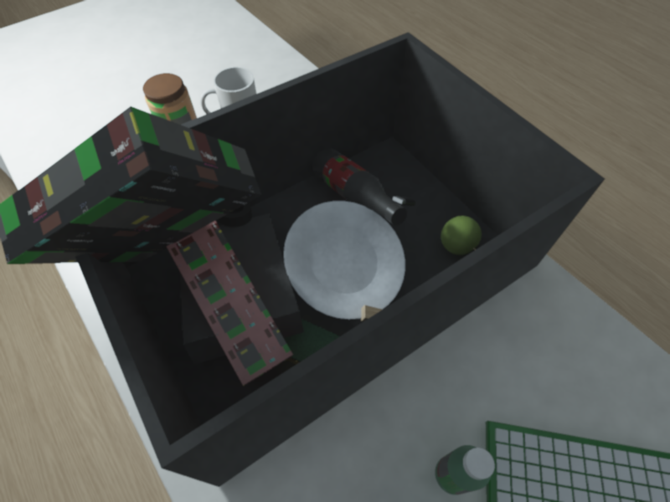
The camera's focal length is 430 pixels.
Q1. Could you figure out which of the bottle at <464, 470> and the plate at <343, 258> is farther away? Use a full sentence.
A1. Of the bottle at <464, 470> and the plate at <343, 258>, the more remote from the camera is the plate.

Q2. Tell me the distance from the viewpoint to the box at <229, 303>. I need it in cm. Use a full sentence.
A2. Along the camera's viewing axis, the box at <229, 303> is 56.5 centimetres out.

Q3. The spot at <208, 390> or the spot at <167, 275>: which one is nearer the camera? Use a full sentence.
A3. Of the two, the spot at <208, 390> and the spot at <167, 275>, the one nearest the camera is the spot at <208, 390>.

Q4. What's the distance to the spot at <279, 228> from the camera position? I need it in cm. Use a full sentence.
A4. Along the camera's viewing axis, the spot at <279, 228> is 77.7 centimetres out.

